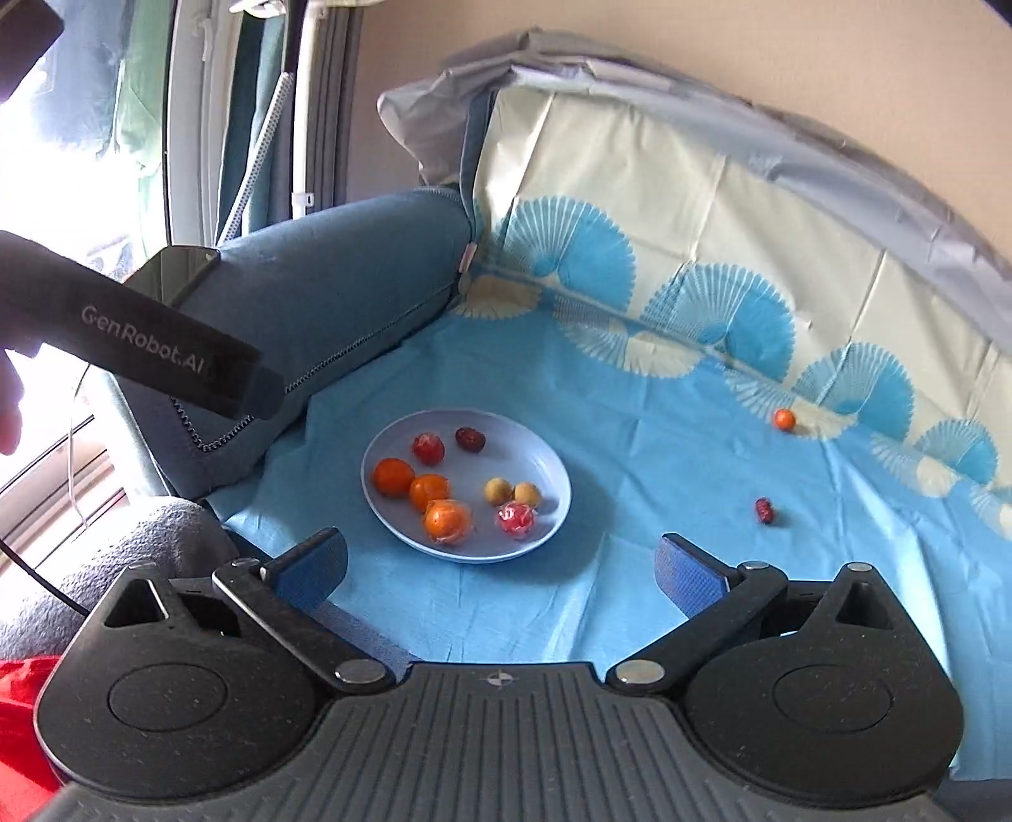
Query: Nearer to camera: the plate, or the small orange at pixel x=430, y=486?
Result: The small orange.
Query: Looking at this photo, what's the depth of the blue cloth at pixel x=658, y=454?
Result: Around 54.8 centimetres.
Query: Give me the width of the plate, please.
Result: Around 19.4 centimetres.
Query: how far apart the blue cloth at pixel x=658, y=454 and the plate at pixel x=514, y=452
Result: Around 18.3 centimetres.
